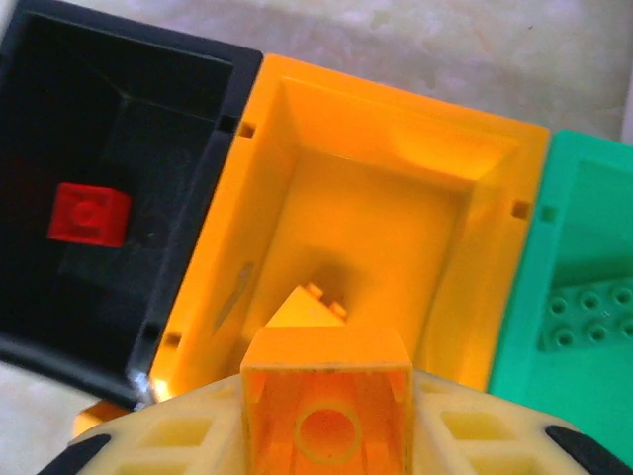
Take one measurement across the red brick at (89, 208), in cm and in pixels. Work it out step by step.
True size ≈ 3.3 cm
Edge pixels: (85, 243), (93, 185)
Apparent size = sqrt((93 - 85)^2 + (243 - 185)^2) = 59 px
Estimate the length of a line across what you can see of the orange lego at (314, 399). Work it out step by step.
True size ≈ 3.1 cm
Edge pixels: (243, 399), (412, 399)
Apparent size = 412 - 243 = 169 px
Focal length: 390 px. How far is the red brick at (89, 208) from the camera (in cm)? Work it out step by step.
Distance = focal length * true size / apparent size = 390 * 3.3 / 59 = 21.8 cm
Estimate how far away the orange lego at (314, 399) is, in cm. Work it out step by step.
Distance = focal length * true size / apparent size = 390 * 3.1 / 169 = 7.2 cm
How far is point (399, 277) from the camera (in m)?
0.22
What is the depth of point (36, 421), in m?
0.23
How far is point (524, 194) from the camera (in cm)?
14.7
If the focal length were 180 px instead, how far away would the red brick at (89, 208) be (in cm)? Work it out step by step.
Distance = focal length * true size / apparent size = 180 * 3.3 / 59 = 10.1 cm
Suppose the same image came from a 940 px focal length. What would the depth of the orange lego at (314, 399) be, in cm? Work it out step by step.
Distance = focal length * true size / apparent size = 940 * 3.1 / 169 = 17.2 cm
